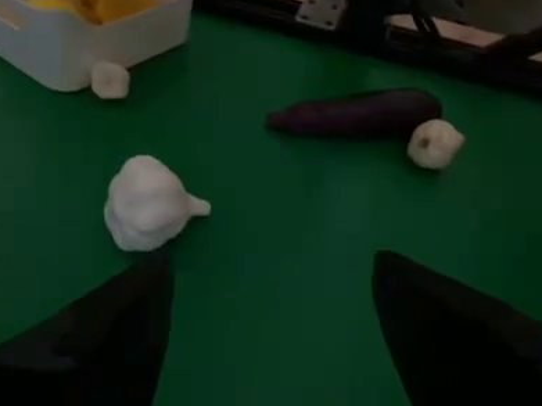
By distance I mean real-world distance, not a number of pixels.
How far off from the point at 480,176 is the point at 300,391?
10.65 inches

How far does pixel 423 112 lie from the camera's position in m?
0.409

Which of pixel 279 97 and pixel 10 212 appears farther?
pixel 279 97

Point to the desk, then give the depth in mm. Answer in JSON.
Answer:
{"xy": [276, 221], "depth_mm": 338}

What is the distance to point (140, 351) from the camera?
0.261ft

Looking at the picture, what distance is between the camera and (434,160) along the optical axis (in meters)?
0.392

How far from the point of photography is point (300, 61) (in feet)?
1.664

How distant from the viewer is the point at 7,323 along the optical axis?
0.247 metres

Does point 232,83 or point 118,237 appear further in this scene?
point 232,83

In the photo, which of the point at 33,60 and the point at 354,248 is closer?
the point at 354,248

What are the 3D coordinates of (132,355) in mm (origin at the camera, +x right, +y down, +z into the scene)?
(-23, 26, 75)

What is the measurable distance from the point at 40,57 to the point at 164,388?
30.0cm

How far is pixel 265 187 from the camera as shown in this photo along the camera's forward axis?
36.0 cm

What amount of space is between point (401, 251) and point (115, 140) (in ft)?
0.797

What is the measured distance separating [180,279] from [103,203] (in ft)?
0.284

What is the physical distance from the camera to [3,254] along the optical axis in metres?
0.277

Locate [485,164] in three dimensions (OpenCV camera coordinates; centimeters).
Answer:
(20.0, -3.6, 43.3)

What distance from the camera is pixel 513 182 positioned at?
421mm
